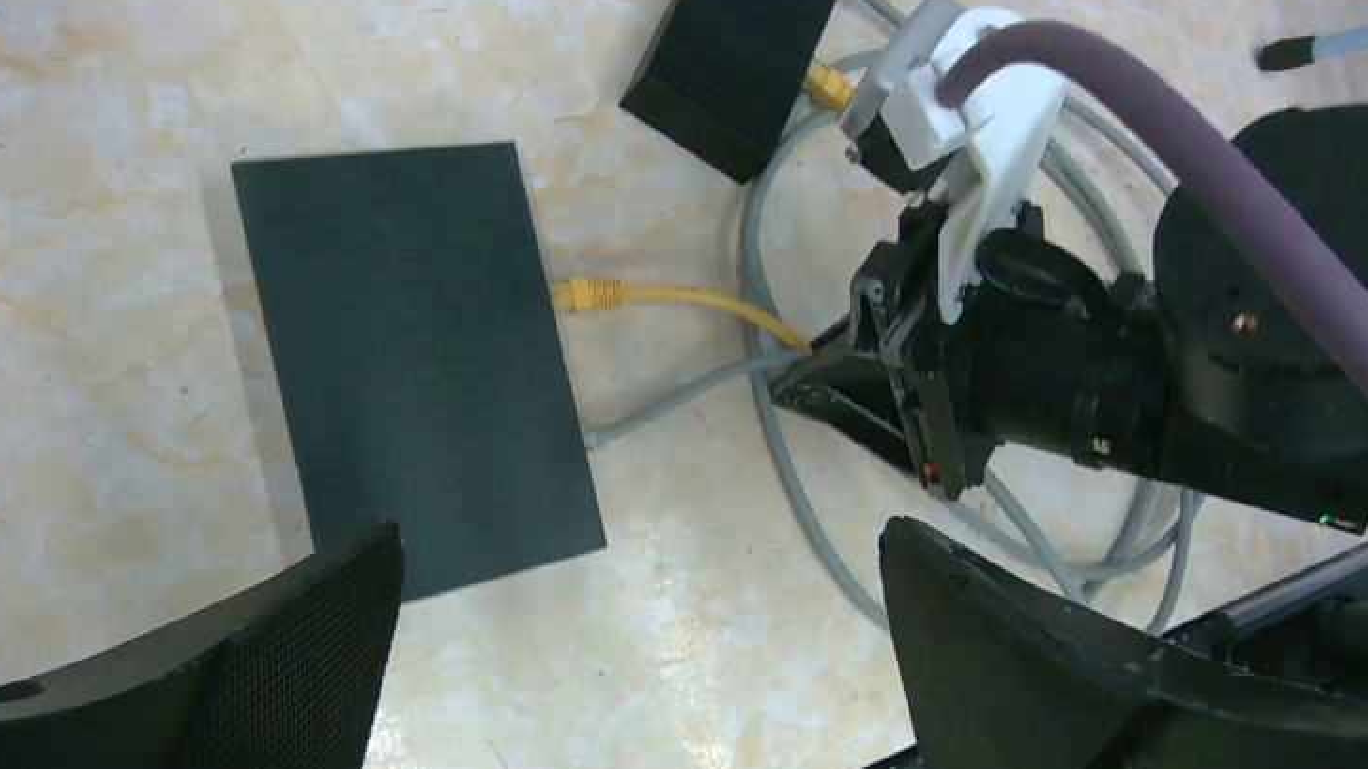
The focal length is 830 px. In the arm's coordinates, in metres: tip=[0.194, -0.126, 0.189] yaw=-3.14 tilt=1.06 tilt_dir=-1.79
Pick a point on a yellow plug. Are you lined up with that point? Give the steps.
Yellow plug: pixel (828, 88)
Where the gripper would land if lowered straight down: (483, 548)
Error right in the image ≈ 0.155 m
Error up in the image ≈ 0.215 m
Image right, in the arm's axes = (cos(yaw), sin(yaw)) = (cos(-3.14), sin(-3.14)) = (-1.000, -0.002)
Image up, in the arm's axes = (-sin(yaw), cos(yaw)) = (0.002, -1.000)
Move = error right × image right + error up × image up = 0.155 × (-1.000, -0.002) + 0.215 × (0.002, -1.000) = (-0.155, -0.215) m
New position = tip + move = (0.194, -0.126) + (-0.155, -0.215) = (0.039, -0.341) m
Length of the move = √((-0.155)² + (-0.215)²) = 0.265 m
Lined up (within 0.02 m)? 0.265 ≥ 0.02, so no
